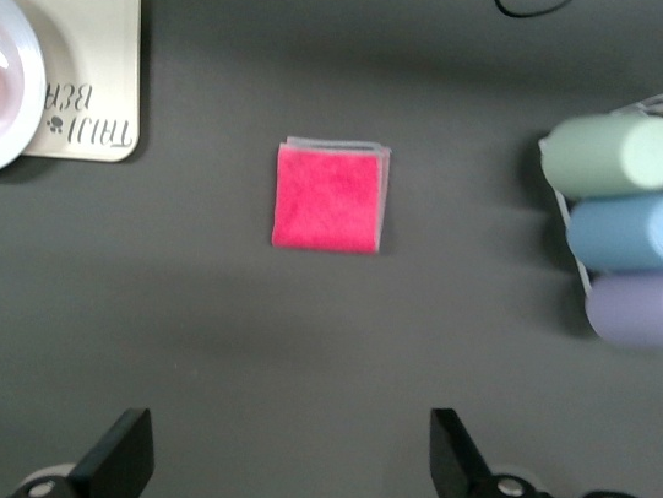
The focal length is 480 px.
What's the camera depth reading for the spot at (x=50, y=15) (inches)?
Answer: 21.1
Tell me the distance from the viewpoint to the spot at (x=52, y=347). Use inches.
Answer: 23.4
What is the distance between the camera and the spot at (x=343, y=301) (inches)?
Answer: 22.0
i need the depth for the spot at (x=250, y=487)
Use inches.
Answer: 23.7
